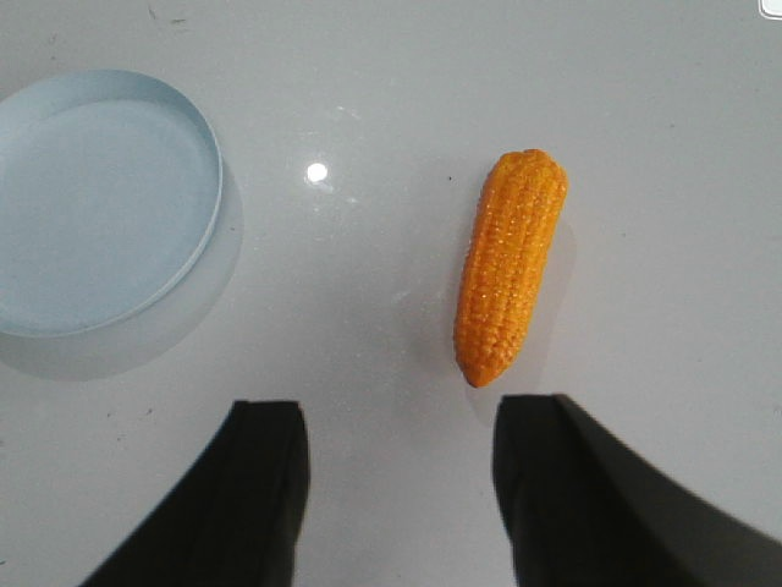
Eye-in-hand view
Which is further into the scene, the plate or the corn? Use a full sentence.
Comparing how far the plate and the corn are from the camera, the farther is the plate.

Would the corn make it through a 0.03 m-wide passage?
no

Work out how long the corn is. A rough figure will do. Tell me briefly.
The maximum extent of the corn is roughly 0.13 m.

